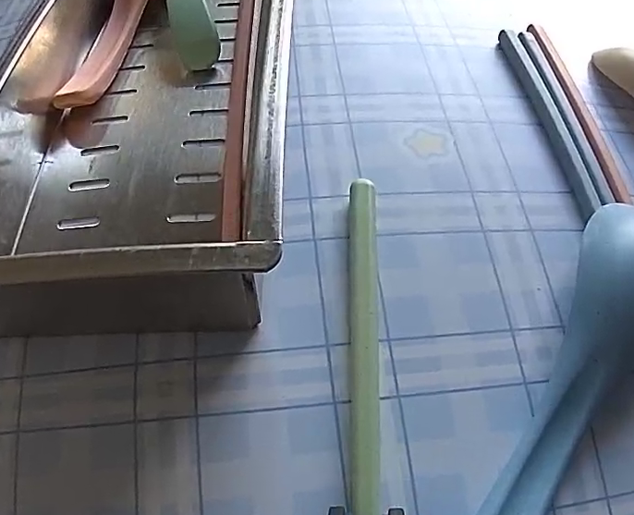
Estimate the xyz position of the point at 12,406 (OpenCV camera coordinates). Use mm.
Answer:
(-84, 36, 137)

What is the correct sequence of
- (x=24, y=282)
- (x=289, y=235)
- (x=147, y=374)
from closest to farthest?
(x=24, y=282), (x=147, y=374), (x=289, y=235)

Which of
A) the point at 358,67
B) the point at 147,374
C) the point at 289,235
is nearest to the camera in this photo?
the point at 147,374

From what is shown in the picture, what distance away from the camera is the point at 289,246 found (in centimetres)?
16.6

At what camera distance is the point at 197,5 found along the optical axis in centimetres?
21.0

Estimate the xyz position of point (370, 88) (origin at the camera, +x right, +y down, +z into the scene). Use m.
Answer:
(0.019, -0.064, 0.208)

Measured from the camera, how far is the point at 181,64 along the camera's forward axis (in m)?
0.217

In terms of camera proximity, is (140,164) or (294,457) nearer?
(294,457)

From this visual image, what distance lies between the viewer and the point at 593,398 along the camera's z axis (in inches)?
5.24

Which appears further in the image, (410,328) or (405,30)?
(405,30)

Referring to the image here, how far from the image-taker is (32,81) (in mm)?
176

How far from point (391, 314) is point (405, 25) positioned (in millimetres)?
147

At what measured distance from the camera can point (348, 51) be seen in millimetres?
223

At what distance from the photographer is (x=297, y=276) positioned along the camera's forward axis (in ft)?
0.523

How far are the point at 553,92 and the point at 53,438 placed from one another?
8.26 inches

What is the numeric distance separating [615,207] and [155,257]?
0.426ft

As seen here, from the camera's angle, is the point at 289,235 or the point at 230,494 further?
the point at 289,235

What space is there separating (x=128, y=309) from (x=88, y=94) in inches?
3.91

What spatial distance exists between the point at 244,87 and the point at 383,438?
13.7 cm

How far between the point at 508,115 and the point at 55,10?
0.572ft

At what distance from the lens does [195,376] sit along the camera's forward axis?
14.2cm

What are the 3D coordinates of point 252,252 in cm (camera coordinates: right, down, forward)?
(-1.3, -0.1, 11.4)

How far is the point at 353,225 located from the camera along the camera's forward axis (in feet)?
0.551
